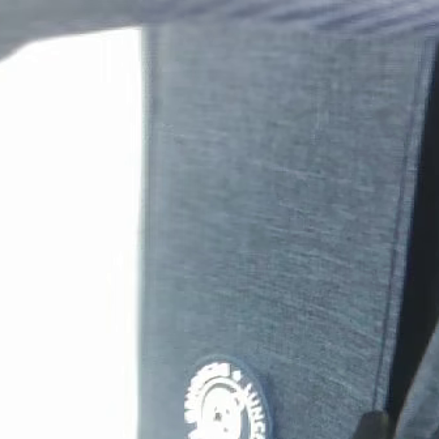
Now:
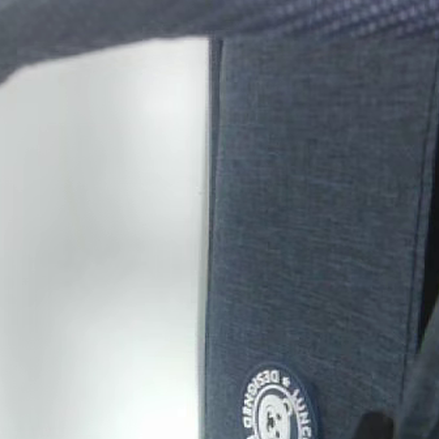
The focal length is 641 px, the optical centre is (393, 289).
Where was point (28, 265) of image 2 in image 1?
out of view
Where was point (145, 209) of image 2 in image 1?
[80, 198]
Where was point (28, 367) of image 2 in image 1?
out of view
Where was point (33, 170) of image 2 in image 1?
out of view
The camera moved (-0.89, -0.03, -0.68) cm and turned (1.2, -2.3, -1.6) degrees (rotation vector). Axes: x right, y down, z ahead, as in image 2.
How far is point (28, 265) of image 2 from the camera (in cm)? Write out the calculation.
In image 1: out of view, so can't triangulate
Depth ≈ 23.7 cm
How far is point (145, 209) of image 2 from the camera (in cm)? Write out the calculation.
In image 1: (80, 198)
Lens distortion: small
With the camera's turn undone = (80, 198) rotated by (-1.2, 2.3, 1.6) degrees = (115, 205)
Disparity in x = 115 − 145 = -30 px
Pixels from centre = 115 − 393 = -278 px
Depth = (focal length × move right − pixels from centre × move ahead) / disparity = (641 × (-0.89) − (-278) × (-0.68)) / (-30) = (-570.49 − 189.04) / (-30) = -759.53 / (-30) = 25.3 cm
